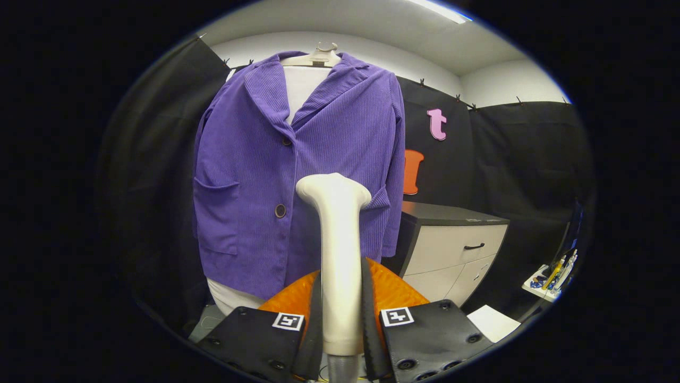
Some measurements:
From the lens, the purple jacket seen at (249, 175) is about 26.1 cm away.
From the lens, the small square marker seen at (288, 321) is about 5.5 cm away.
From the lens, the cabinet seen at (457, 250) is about 41.6 cm away.
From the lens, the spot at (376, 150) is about 29.9 cm away.
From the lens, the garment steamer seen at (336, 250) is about 12.4 cm away.
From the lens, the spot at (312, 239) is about 26.9 cm away.
